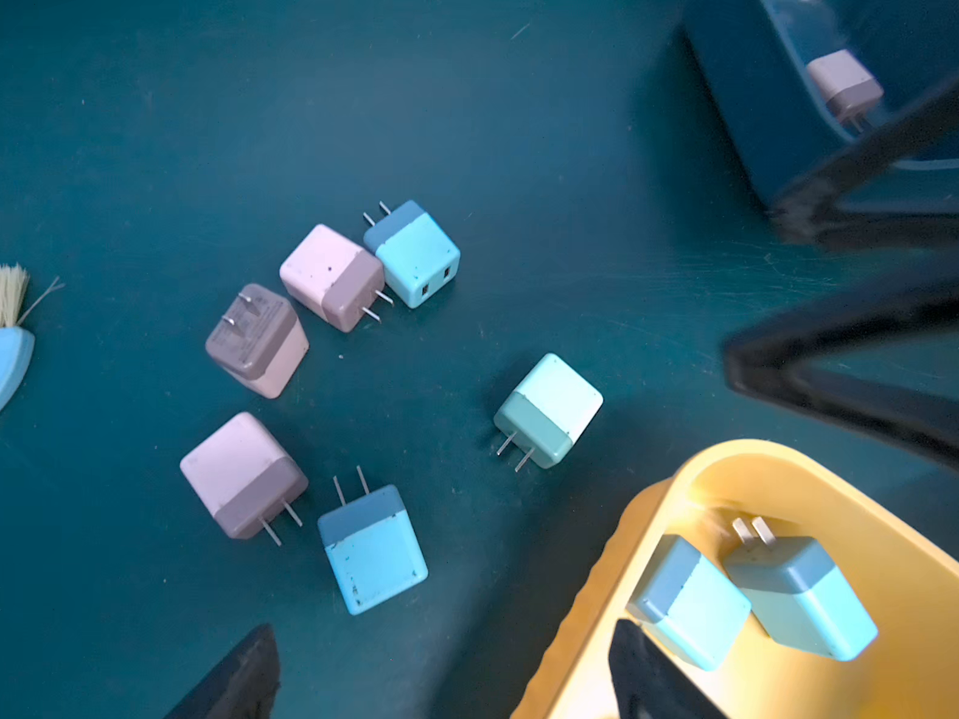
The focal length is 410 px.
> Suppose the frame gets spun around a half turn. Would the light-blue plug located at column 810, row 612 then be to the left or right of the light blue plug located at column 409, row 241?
Left.
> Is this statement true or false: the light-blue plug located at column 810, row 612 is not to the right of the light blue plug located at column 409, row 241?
False.
